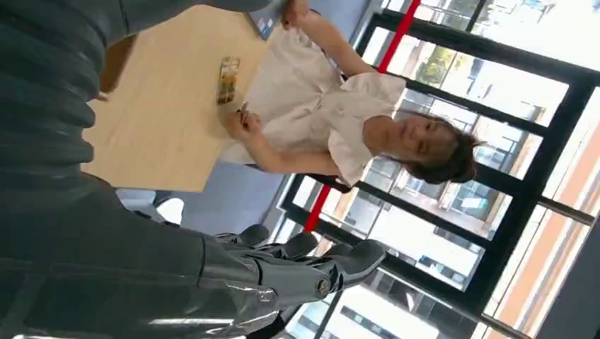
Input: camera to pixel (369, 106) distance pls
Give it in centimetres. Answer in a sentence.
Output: The z-distance from the camera to pixel (369, 106) is 95.9 centimetres.
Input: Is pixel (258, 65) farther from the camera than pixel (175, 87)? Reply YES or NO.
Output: YES.
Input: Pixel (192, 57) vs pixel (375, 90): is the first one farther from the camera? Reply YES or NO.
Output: NO.
